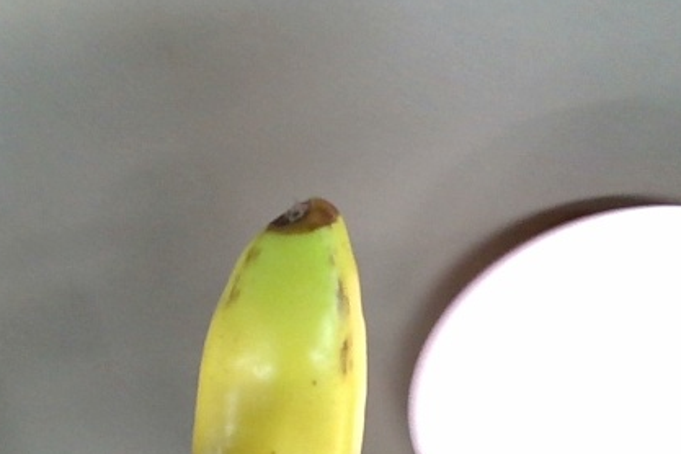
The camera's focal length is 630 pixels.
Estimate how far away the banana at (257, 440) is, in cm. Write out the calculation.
Real span ≈ 3.7 cm
Opposite edges: (193, 435), (360, 449)
Apparent span = sqrt((360 - 193)^2 + (449 - 435)^2) = 168 px
Distance = focal length * real span / apparent span = 630 * 3.7 / 168 = 13.9 cm
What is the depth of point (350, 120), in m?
0.27
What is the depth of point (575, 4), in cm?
24.3
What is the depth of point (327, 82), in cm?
25.9
